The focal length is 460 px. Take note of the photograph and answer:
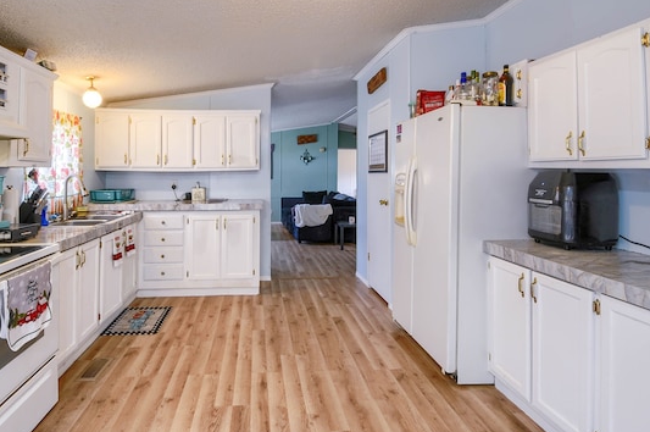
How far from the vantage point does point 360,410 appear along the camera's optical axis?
2.47 m

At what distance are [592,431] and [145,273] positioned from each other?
162 inches

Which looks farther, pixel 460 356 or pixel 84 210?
pixel 84 210

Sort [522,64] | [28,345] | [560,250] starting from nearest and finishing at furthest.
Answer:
[28,345] < [560,250] < [522,64]

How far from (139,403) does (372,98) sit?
3996mm

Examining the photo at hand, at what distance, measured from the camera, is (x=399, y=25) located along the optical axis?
3.87 meters

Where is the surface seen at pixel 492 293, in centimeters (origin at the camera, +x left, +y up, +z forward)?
(-97, -45, 271)

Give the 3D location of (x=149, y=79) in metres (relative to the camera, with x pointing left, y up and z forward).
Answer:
(1.77, 1.37, 4.56)

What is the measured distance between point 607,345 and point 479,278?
1.02 metres

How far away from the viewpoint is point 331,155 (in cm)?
1219

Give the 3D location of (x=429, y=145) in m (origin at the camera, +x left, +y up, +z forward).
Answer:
(-0.68, 0.46, 3.05)

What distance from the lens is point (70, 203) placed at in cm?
432

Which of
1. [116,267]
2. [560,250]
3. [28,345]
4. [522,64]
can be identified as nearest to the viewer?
[28,345]

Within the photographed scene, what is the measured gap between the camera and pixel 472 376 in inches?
111

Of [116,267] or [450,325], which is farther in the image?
[116,267]

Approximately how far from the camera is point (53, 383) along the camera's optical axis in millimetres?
2339

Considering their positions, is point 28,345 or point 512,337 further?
point 512,337

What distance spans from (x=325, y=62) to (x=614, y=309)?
3.84 meters

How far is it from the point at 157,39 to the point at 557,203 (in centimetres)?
293

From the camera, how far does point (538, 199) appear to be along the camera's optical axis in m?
2.60

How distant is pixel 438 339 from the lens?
295cm

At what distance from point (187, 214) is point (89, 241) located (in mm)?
1680

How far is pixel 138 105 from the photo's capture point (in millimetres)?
5482
